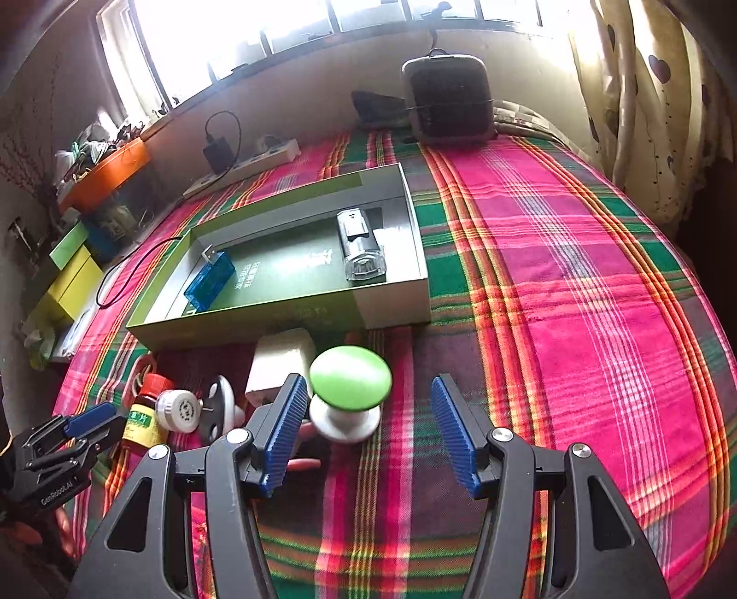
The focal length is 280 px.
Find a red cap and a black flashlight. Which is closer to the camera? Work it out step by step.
Red cap: pixel (157, 384), depth ≈ 14.7 cm
Black flashlight: pixel (362, 246), depth ≈ 18.2 cm
Depths: 14.7 < 18.2
Closer to the camera: red cap
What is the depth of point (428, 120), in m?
0.31
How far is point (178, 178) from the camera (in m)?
0.55
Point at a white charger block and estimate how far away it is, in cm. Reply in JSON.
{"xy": [281, 363], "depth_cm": 13.8}
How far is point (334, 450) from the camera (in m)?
0.12
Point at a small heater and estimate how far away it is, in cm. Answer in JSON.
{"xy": [447, 99], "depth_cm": 28.0}
